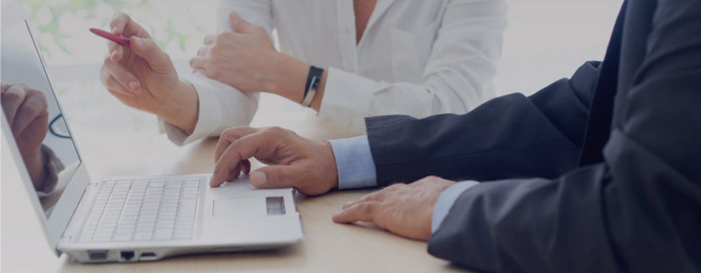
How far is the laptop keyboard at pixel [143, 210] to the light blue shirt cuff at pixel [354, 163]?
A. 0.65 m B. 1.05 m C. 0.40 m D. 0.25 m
D.
